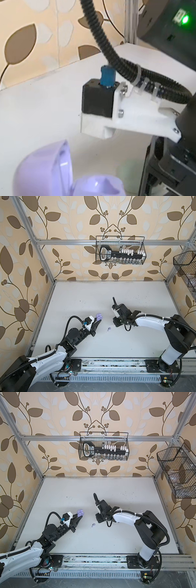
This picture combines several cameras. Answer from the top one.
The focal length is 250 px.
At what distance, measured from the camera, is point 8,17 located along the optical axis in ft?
1.998

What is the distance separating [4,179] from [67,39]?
0.473 m

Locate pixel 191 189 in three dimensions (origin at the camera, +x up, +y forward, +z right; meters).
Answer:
(-0.062, 0.188, 0.069)

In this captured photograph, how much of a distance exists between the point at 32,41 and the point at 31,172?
0.633 metres

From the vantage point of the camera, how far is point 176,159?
0.607 ft

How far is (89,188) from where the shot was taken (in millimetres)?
91

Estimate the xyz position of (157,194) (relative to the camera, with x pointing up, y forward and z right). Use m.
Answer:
(-0.089, 0.257, 0.059)

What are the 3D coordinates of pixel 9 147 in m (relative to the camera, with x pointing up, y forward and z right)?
(-0.078, 0.433, -0.150)

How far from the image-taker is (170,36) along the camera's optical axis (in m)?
0.164

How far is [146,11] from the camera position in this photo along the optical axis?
0.189 metres

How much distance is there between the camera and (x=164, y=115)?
0.704 ft

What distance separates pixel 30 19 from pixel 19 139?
0.329m

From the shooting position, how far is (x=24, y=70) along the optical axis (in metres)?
0.684

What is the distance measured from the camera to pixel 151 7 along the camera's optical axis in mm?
182

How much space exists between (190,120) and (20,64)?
0.550m

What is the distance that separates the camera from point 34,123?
49.2 centimetres
